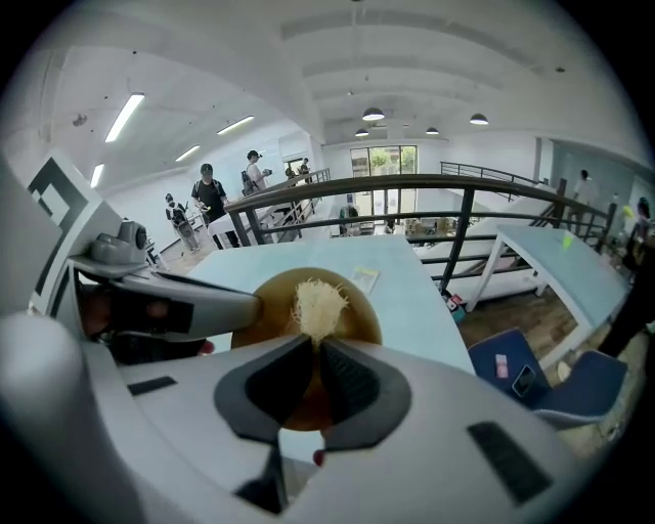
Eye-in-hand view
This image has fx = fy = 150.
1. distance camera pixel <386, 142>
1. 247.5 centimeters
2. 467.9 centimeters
2
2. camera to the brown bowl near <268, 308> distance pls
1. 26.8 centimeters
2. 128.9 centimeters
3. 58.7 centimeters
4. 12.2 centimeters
4
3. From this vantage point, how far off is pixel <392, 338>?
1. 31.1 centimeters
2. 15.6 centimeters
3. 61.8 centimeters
1
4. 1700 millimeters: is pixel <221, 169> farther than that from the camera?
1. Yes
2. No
1
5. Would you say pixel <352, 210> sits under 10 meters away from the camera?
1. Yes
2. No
1
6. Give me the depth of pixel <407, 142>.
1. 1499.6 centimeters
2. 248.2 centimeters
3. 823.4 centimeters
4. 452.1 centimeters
4
